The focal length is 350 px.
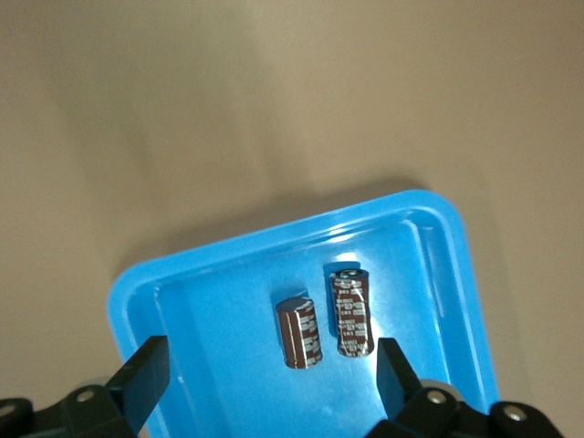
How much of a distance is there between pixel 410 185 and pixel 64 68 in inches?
10.78

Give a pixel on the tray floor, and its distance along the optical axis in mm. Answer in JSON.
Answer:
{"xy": [209, 301], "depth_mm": 281}

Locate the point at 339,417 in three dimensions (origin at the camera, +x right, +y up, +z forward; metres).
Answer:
(0.038, -0.164, 0.297)

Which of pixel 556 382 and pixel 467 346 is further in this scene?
pixel 556 382

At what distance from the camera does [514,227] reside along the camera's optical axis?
285 mm

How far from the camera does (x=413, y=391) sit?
4.41 inches

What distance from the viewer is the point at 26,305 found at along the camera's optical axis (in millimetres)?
277

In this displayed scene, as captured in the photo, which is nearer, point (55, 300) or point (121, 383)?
point (121, 383)

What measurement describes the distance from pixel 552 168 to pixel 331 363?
23.8 cm

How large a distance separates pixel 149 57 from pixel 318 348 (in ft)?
0.82

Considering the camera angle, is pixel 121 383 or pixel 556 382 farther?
pixel 556 382

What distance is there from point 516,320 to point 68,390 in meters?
0.38

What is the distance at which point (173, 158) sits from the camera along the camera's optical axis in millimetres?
268

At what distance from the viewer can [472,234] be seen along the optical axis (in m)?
0.28

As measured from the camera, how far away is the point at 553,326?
0.973ft

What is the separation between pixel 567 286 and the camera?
0.29 metres

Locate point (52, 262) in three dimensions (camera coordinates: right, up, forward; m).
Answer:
(-0.189, -0.031, 0.274)

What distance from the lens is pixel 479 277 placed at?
11.37 inches
